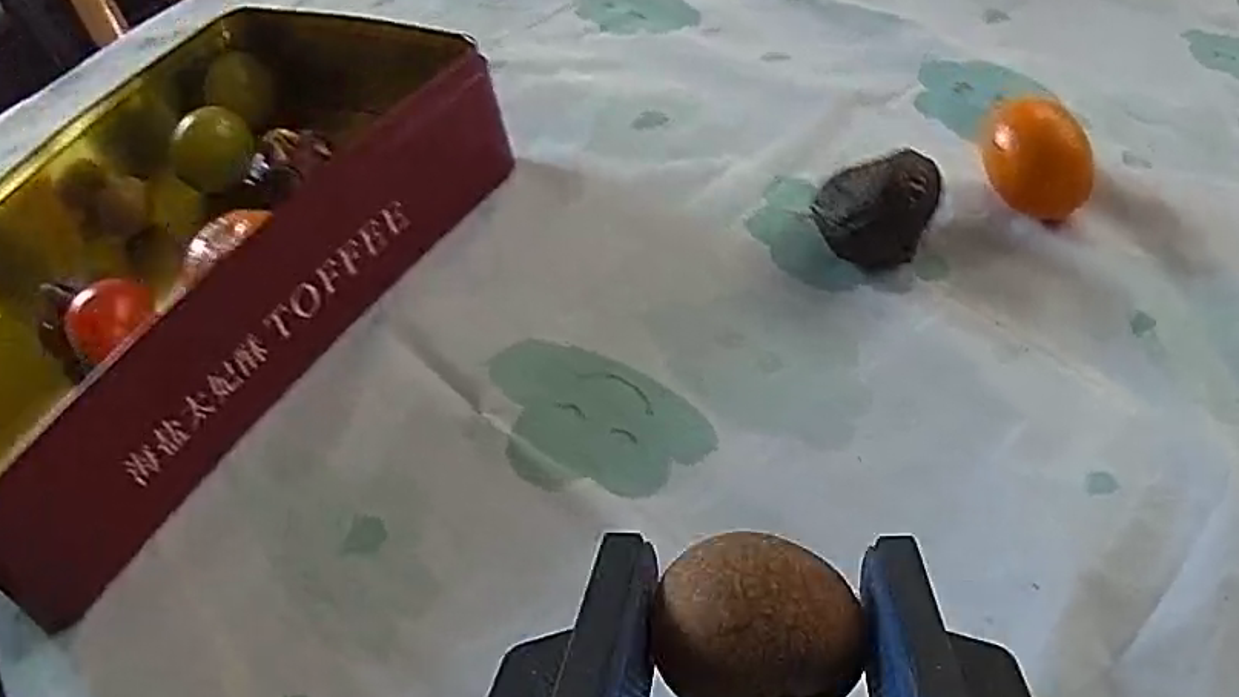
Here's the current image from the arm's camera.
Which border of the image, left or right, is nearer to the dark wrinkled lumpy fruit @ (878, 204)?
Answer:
right
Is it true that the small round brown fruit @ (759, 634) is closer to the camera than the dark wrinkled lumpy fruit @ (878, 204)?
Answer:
yes
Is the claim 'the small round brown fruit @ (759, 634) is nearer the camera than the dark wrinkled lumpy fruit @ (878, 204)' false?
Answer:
no
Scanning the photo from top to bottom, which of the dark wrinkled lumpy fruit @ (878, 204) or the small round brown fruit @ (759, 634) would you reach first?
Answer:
the dark wrinkled lumpy fruit
